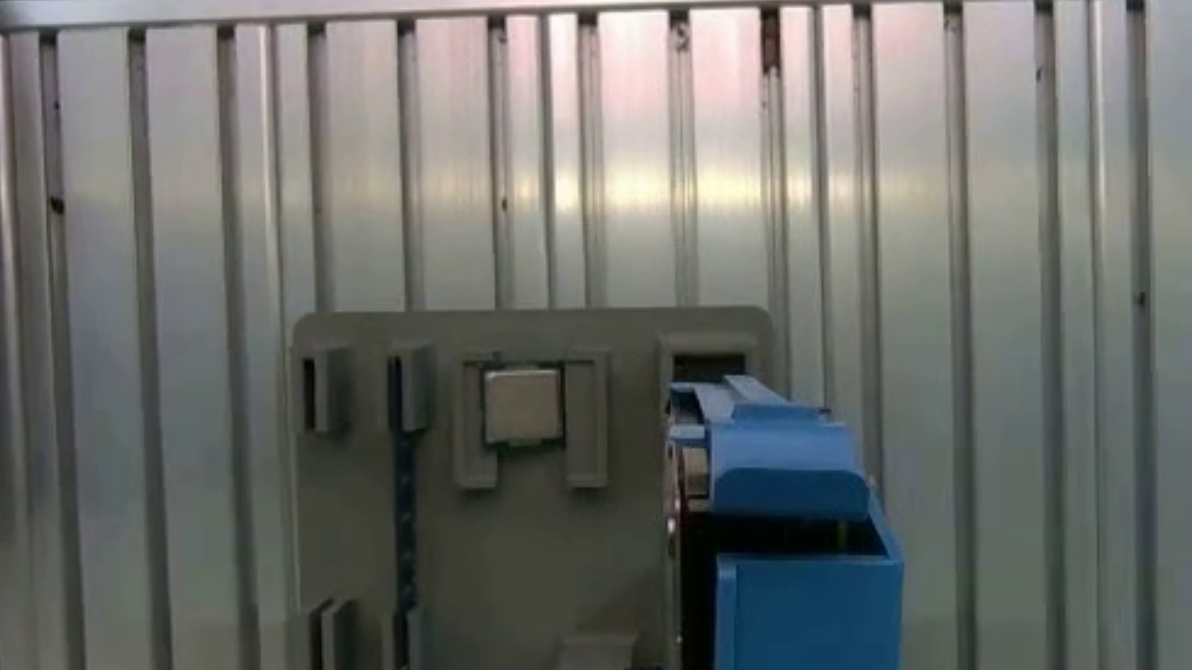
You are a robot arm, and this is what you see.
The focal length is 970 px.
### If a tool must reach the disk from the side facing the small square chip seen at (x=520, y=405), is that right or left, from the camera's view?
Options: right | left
left

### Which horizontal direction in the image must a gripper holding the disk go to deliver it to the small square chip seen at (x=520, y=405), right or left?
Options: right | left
left

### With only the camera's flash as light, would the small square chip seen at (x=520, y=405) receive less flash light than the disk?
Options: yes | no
yes

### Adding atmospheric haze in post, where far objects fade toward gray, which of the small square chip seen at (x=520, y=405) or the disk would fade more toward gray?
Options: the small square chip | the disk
the small square chip

